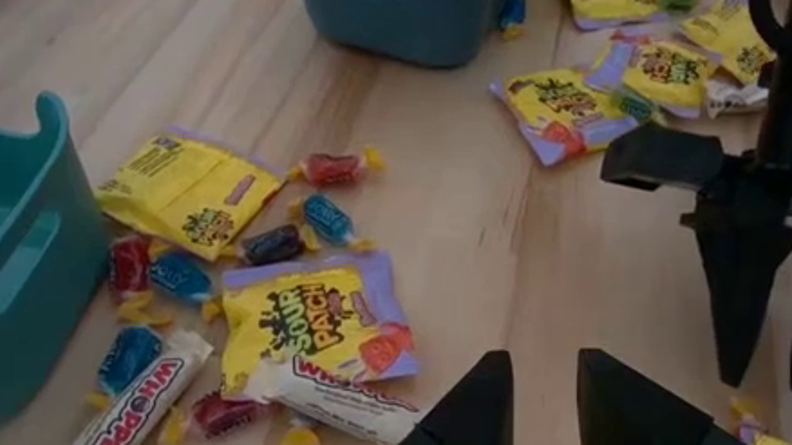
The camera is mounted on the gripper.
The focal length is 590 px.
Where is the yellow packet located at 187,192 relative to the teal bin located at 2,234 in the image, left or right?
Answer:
Right
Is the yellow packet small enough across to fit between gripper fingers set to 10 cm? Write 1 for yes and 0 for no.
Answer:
1
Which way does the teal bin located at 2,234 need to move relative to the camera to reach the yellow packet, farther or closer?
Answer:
Farther
